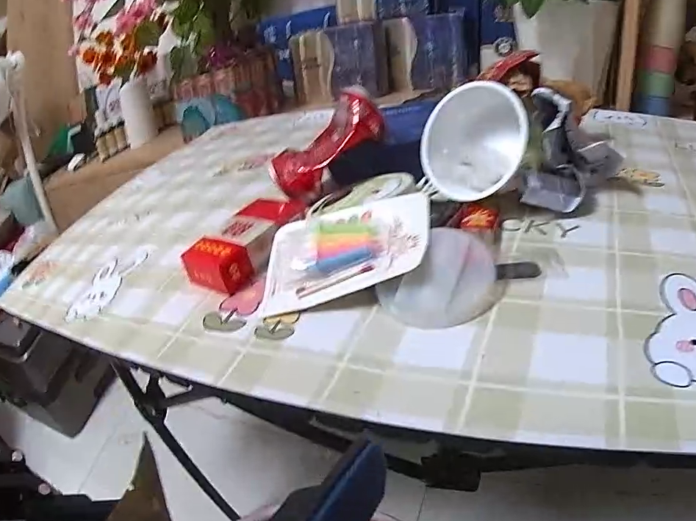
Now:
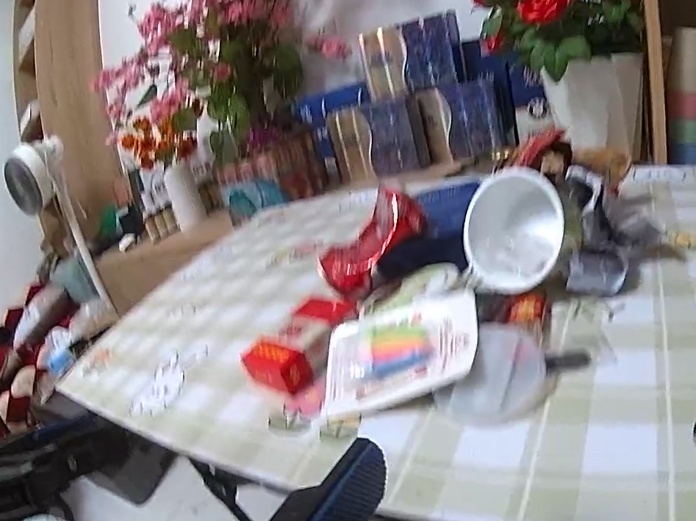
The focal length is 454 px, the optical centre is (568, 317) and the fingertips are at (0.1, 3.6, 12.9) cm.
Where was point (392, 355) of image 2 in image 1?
[337, 251]
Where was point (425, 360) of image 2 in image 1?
[372, 257]
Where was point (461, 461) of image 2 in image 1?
[402, 360]
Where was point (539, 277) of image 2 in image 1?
[495, 187]
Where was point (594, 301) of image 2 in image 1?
[547, 220]
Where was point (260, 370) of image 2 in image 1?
[199, 269]
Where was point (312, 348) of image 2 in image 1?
[255, 245]
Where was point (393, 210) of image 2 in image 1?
[353, 114]
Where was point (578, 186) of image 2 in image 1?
[545, 105]
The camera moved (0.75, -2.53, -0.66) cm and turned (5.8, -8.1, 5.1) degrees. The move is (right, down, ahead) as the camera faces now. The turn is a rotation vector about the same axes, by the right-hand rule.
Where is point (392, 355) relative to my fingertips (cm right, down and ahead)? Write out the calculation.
Match in image 1: (337, 251)
Lens distortion: too large to triangulate
Depth by eye ≈ 25.7 cm
Right of the camera ≈ -10.6 cm
Down from the camera ≈ 2.3 cm
Offset = (right, down, depth) − fingertips = (-10.6, 2.3, 25.7) − (0.1, 3.6, 12.9) = (-10.7, -1.3, 12.8) cm
Between the fingers? no
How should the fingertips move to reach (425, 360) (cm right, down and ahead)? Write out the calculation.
Match in image 1: (372, 257)
Lens distortion: too large to triangulate
Depth by eye ≈ 25.6 cm
Right of the camera ≈ -8.4 cm
Down from the camera ≈ 2.5 cm
Offset = (right, down, depth) − fingertips = (-8.4, 2.5, 25.6) − (0.1, 3.6, 12.9) = (-8.5, -1.1, 12.7) cm
Between the fingers? no
